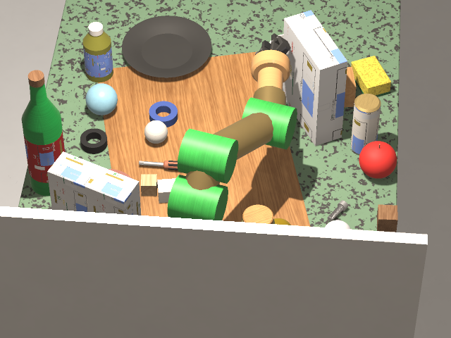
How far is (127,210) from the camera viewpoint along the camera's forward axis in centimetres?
291.0

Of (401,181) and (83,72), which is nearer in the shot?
(83,72)

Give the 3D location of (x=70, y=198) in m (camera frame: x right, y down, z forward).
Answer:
(-0.290, 0.056, 2.955)

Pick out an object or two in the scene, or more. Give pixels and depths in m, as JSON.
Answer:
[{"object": "can", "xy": [365, 121], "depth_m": 3.151}, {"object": "bolt", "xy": [338, 210], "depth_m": 3.113}]

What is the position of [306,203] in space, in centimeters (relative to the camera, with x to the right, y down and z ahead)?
(16.2, 7.0, 314.2)

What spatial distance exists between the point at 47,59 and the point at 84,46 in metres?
1.062

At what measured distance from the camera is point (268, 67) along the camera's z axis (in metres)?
3.129

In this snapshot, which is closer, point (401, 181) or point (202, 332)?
point (202, 332)

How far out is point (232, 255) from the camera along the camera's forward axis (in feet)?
7.956

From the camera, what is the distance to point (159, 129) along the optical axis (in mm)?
3218

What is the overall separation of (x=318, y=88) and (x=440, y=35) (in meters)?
1.377

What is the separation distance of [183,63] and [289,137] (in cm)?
43.2

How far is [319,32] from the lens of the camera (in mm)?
3155

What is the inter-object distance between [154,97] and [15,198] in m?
0.810

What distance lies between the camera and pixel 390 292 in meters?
2.460

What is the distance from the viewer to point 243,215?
2.949 meters

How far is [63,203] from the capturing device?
117.16 inches

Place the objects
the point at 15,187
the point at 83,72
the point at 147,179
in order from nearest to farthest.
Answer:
the point at 147,179 → the point at 83,72 → the point at 15,187
